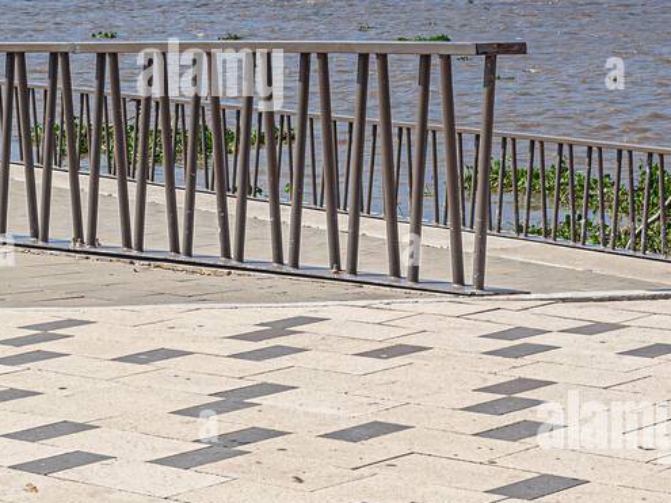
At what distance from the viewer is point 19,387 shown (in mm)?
6896

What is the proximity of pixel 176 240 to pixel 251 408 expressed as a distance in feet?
11.6

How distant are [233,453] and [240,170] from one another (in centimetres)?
367

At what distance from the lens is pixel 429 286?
925 centimetres

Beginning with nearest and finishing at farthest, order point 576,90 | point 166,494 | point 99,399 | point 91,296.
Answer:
point 166,494 < point 99,399 < point 91,296 < point 576,90

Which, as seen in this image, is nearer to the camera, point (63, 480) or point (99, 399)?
point (63, 480)

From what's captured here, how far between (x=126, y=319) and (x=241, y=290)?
3.50 ft

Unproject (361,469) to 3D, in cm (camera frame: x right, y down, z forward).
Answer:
(7, 63, 586)

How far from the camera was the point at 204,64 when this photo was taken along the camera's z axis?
30.7 ft

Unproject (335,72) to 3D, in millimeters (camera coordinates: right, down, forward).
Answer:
(2, -3660, 40720)

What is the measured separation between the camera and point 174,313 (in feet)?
27.5

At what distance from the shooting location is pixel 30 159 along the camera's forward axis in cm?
1080

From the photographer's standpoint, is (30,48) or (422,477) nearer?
(422,477)

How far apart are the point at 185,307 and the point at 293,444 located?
248cm

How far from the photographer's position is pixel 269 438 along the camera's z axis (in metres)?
6.23

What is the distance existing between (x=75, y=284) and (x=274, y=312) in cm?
130

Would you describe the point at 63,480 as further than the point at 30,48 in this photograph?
No

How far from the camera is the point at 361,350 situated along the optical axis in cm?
763

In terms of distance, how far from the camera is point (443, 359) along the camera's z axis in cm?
746

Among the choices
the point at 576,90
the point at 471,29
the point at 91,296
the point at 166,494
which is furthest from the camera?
the point at 471,29

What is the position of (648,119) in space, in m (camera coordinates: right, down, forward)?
(5.42, -2.29, 34.87)

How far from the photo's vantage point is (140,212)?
9.97 meters

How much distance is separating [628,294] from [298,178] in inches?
84.8
